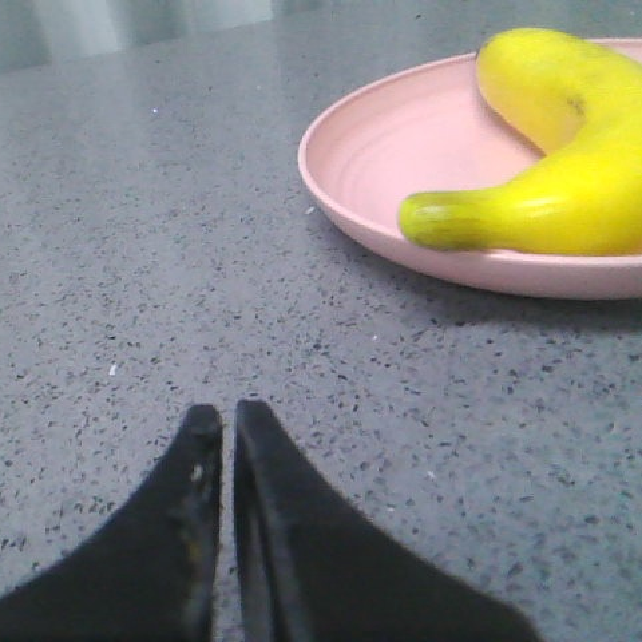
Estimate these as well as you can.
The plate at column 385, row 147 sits 23.8 centimetres from the gripper's fingertips.
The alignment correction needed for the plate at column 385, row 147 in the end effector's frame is 8.1 centimetres to the right and 2.7 centimetres up.
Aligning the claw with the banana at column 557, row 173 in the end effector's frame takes 9.8 centimetres to the right and 3.7 centimetres up.
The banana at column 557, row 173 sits 14.1 centimetres from the gripper's fingertips.
